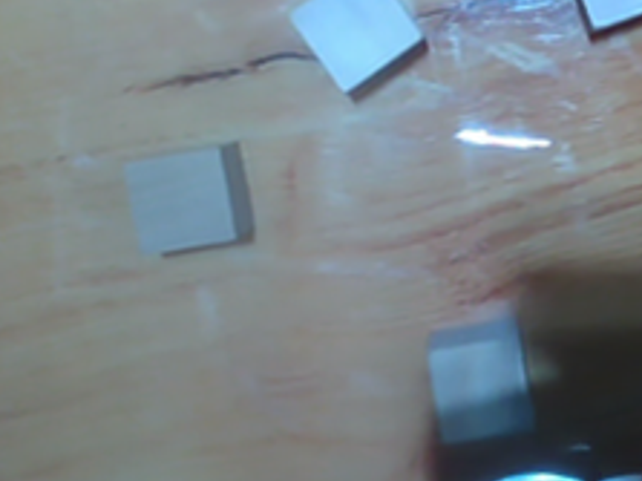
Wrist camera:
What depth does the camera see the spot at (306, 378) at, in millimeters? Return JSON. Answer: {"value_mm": 441}
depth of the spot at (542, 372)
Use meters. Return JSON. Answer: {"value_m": 0.431}
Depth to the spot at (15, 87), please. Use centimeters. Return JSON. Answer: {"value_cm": 43.8}
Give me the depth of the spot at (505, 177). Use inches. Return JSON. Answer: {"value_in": 16.6}
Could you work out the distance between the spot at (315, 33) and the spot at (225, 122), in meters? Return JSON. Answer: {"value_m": 0.053}
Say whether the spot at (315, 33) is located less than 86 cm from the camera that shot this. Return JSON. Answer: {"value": true}
